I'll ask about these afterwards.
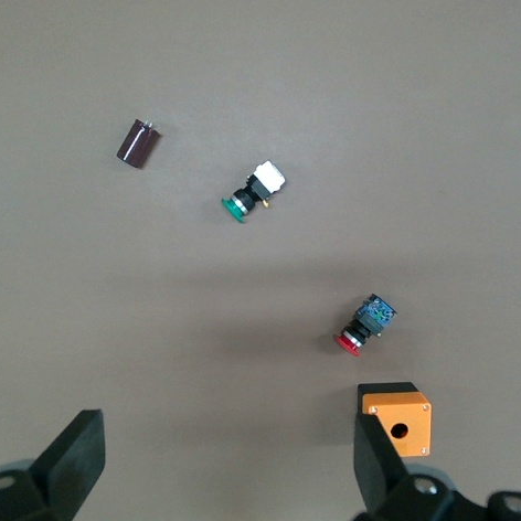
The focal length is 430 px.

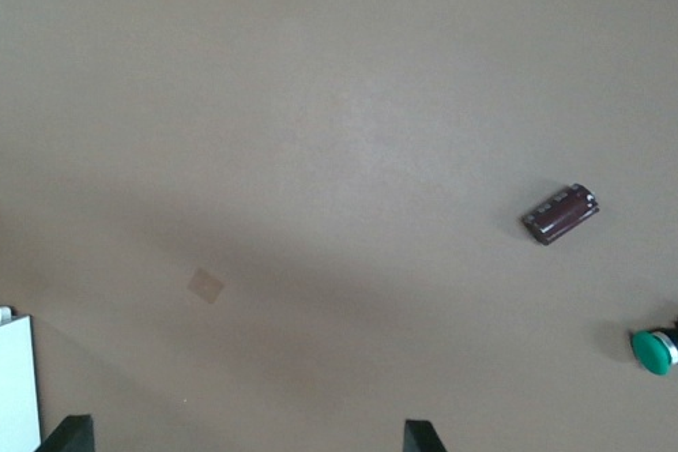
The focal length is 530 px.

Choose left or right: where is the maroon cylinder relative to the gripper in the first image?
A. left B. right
A.
